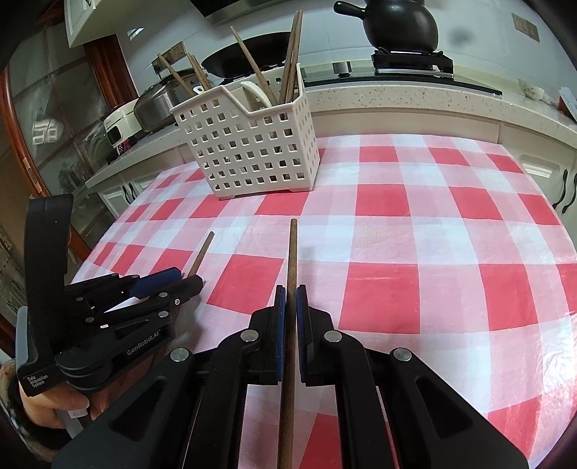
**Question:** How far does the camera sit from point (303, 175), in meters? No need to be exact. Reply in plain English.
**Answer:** From the viewpoint of this photo, point (303, 175) is 0.25 m away.

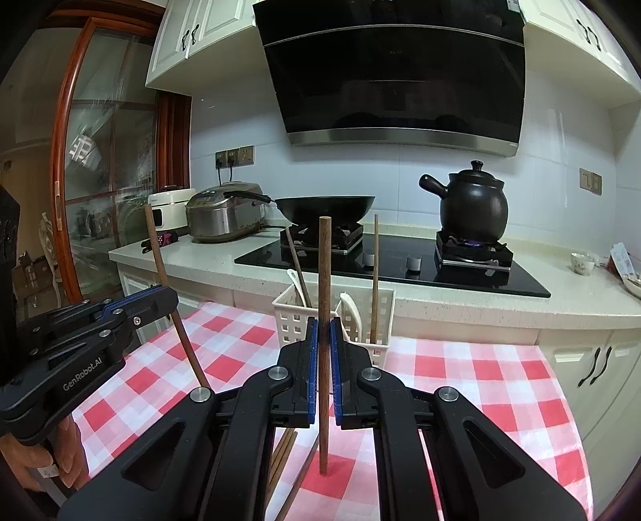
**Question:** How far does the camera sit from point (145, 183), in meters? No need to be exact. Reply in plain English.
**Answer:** From the viewpoint of this photo, point (145, 183) is 1.12 m away.

